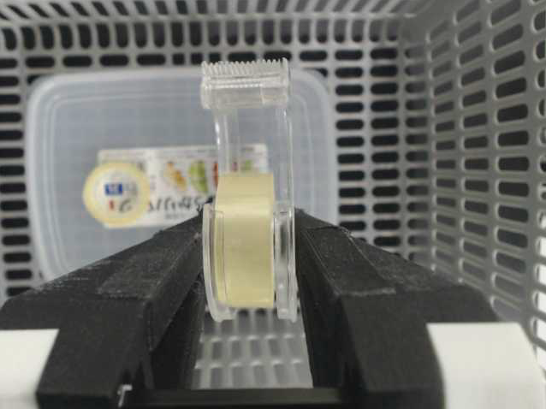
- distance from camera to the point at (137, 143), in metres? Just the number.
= 0.37
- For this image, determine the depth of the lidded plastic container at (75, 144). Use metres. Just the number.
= 0.37
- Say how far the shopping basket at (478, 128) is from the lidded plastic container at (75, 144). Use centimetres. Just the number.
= 28
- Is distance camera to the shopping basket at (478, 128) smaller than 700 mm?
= Yes
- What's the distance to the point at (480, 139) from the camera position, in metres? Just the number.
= 0.39
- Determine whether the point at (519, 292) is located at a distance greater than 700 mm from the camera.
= No
